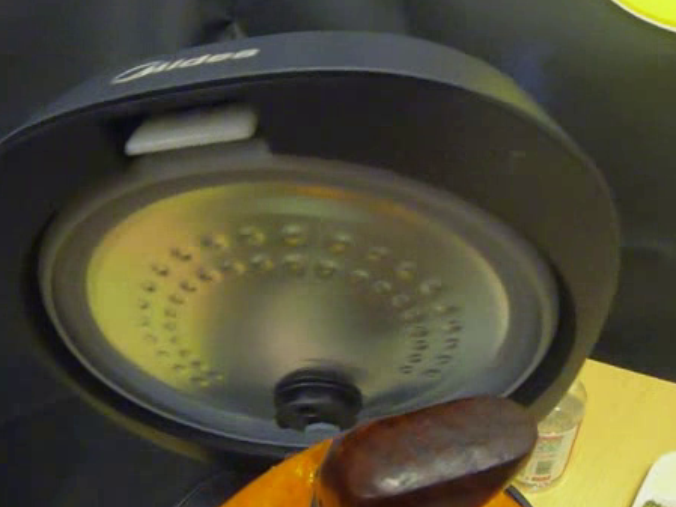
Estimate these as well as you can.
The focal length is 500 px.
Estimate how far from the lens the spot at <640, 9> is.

approx. 376 mm

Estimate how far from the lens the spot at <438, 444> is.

approx. 73 mm

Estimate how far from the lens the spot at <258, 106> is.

approx. 90 mm

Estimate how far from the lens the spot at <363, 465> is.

approx. 72 mm

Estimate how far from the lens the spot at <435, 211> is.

approx. 118 mm

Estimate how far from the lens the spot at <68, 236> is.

approx. 132 mm

